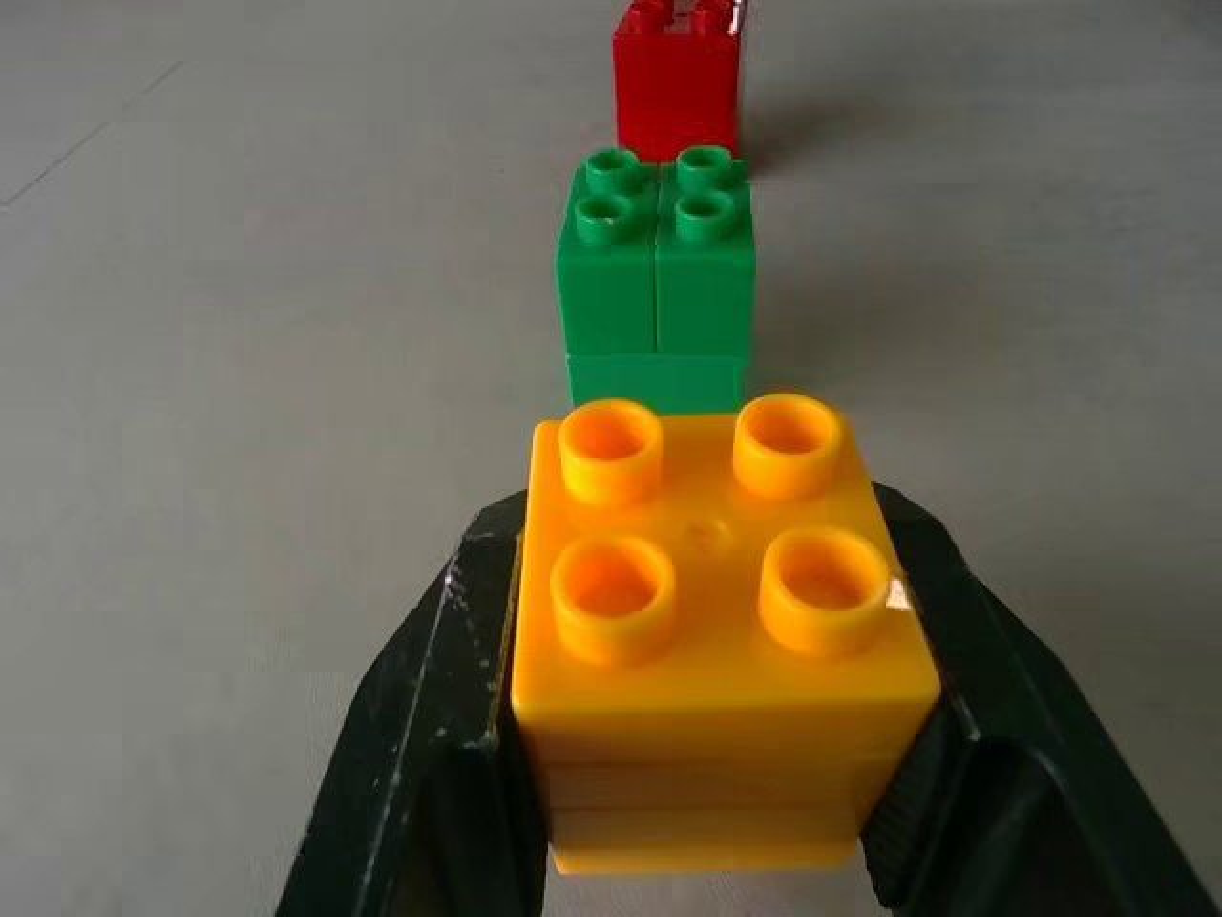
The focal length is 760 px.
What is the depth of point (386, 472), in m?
0.14
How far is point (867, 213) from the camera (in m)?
0.19
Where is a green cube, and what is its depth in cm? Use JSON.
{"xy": [604, 253], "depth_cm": 12.2}
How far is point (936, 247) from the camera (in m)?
0.17
